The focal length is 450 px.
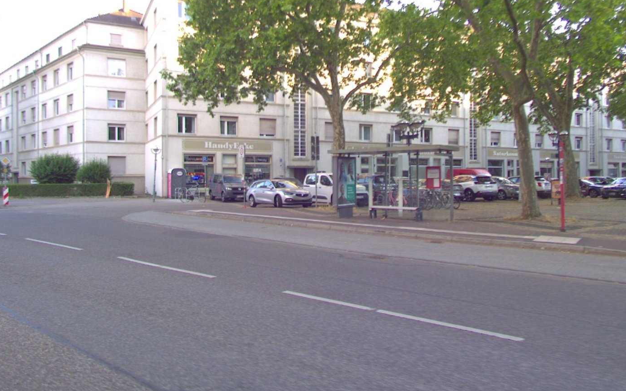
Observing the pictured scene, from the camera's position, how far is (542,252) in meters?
10.4

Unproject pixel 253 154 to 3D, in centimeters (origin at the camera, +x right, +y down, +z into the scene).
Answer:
(-516, -342, 3822)

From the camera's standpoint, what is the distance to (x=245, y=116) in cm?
3779

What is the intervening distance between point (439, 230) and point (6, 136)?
6205cm

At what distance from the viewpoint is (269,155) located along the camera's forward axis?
3899cm

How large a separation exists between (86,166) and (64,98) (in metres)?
12.6

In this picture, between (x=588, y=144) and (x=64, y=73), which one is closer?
(x=64, y=73)

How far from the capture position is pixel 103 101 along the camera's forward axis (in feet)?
133

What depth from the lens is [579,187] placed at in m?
28.6

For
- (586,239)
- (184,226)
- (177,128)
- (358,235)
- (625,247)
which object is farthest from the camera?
(177,128)

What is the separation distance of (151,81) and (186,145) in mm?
7607

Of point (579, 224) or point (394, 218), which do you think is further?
point (394, 218)

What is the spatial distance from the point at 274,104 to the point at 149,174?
12.9 m

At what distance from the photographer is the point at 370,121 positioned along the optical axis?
4402 cm

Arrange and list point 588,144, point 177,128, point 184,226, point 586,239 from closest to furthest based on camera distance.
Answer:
point 586,239 → point 184,226 → point 177,128 → point 588,144

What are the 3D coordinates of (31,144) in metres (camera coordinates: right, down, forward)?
(-32.62, -5.74, 50.18)

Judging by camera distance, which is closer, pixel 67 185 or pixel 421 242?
pixel 421 242

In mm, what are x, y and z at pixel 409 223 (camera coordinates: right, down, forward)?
(3121, 881, 14944)

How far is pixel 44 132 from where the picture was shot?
154 ft

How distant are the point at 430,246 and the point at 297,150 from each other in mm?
30127

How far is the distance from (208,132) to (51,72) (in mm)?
22505

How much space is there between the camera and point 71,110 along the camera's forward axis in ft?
140

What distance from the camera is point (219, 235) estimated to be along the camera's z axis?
43.7 ft
